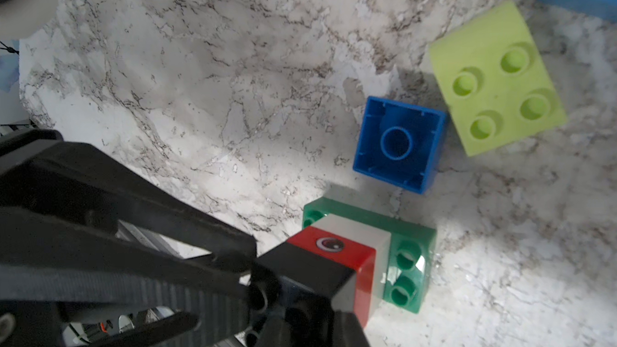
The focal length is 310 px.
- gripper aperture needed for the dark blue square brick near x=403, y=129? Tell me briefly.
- Close to 3.3 centimetres.
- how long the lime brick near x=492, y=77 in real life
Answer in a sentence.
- I make the lime brick near x=492, y=77 about 4.4 centimetres.
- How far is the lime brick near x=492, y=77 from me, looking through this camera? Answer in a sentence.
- It's about 11.0 centimetres away.
